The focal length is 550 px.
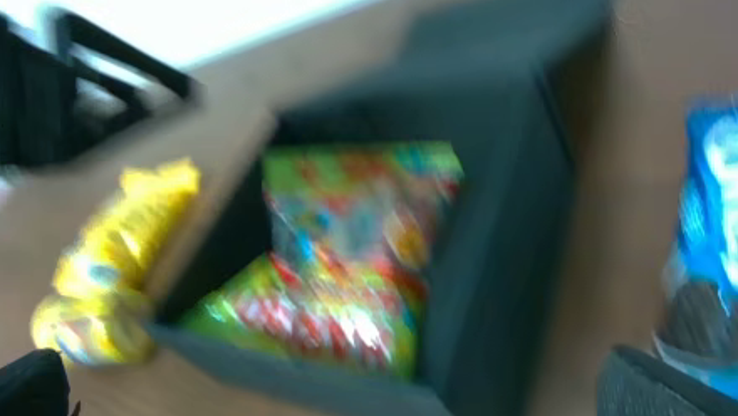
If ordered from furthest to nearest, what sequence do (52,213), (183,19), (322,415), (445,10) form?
(183,19)
(52,213)
(445,10)
(322,415)

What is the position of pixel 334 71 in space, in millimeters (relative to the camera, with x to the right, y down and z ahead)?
(-35, -136, 536)

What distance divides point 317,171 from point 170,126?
0.36m

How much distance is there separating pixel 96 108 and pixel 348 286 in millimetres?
160

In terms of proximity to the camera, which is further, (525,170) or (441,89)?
(441,89)

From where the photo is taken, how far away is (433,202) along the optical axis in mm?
321

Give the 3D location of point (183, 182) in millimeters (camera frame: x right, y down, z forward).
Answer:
(-184, -26, 527)

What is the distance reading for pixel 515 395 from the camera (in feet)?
0.82

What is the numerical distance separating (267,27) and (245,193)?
40.5cm

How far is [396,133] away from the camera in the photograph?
0.37 meters

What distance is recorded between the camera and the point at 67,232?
2.051 ft

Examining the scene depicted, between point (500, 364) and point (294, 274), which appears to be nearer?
point (500, 364)

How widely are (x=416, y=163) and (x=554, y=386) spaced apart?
0.506 feet

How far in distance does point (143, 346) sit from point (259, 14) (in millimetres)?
504

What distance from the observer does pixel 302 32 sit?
0.63 metres

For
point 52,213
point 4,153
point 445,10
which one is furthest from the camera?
point 52,213

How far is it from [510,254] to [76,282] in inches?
14.39

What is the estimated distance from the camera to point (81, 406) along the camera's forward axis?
409 mm

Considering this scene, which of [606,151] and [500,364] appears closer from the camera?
[500,364]

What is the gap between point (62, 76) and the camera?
0.21 meters

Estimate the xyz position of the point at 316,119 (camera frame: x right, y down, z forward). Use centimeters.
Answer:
(-3.8, -6.3, 38.9)

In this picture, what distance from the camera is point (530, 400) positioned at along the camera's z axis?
0.26 meters

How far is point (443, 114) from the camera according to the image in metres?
0.34
